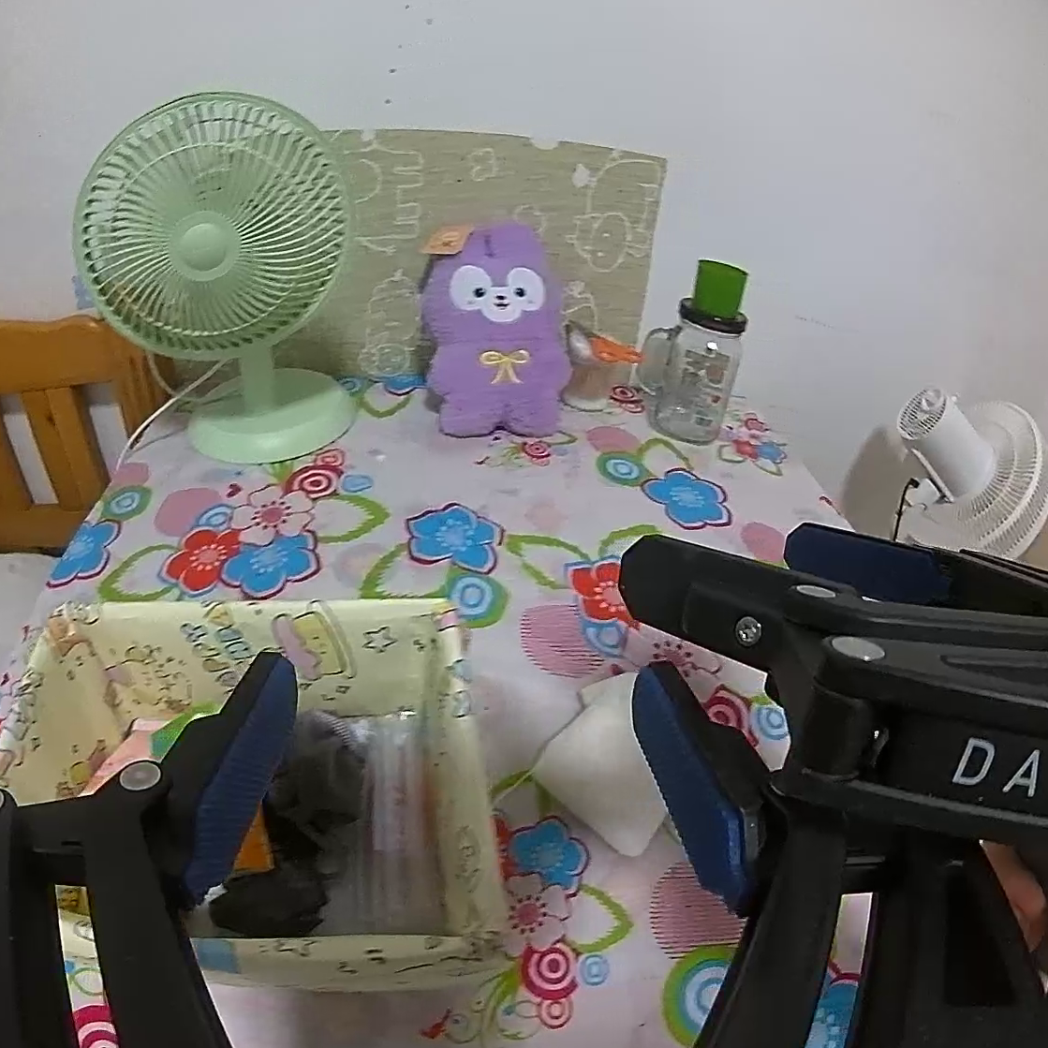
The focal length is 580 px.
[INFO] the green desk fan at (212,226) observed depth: 33.3 centimeters.
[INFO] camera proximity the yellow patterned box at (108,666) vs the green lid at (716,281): The yellow patterned box.
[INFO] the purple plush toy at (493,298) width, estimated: 12.7 centimeters.
